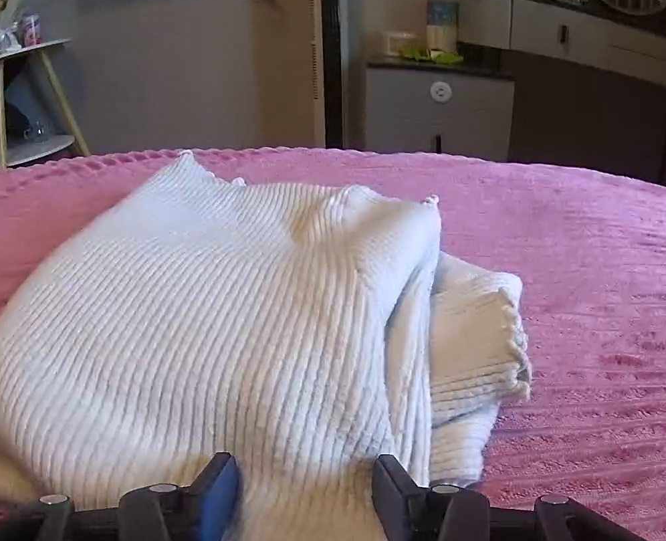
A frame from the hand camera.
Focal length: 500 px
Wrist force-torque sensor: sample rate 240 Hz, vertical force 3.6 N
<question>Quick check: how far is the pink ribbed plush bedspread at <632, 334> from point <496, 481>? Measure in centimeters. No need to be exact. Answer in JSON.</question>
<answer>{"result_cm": 15}</answer>
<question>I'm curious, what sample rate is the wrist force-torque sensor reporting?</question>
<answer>The wrist force-torque sensor is reporting a sample rate of 240 Hz.</answer>
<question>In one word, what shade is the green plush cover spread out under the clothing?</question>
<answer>Pink</answer>
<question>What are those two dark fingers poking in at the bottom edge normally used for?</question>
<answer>They are normally used for gripping and holding objects.</answer>
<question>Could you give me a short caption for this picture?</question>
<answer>A robot gripper hovers over a cream ribbed garment lying on a soft pink cover.</answer>
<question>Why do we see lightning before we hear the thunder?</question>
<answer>Light travels much faster than sound, so the flash reaches us first.</answer>
